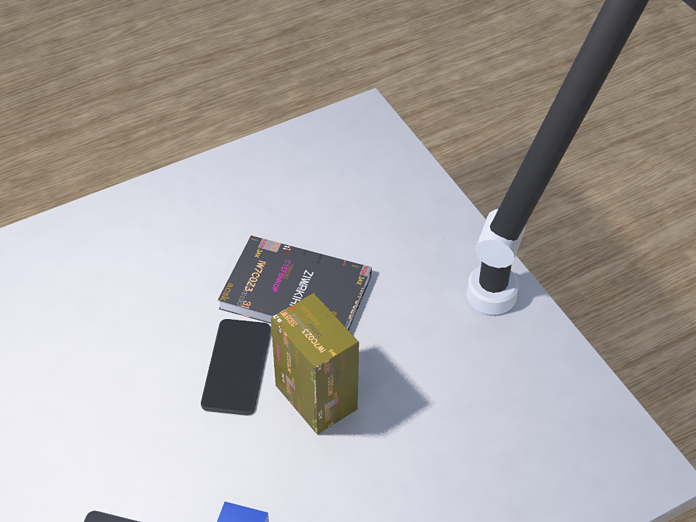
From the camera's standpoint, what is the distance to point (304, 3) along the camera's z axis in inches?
126.54

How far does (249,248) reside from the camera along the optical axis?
68.75 inches

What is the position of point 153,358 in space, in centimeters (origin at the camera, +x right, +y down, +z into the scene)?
(-26.5, 13.3, 164.8)

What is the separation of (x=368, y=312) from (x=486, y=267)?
7.02 inches

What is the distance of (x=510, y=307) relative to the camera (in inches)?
66.78

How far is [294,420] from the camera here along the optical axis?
1586 mm

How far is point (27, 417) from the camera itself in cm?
158.6

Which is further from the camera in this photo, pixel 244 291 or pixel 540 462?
pixel 244 291

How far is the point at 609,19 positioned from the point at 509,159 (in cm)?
157.2

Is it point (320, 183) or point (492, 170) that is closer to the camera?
point (320, 183)

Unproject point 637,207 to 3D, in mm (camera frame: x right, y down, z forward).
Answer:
(659, -121, 2753)

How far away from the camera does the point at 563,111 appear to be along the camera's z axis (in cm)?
139.5

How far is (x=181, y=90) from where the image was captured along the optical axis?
2994mm

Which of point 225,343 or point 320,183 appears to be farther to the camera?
point 320,183

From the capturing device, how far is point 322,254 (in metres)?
1.739

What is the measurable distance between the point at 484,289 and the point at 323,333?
0.298m

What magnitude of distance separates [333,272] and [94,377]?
36.0cm
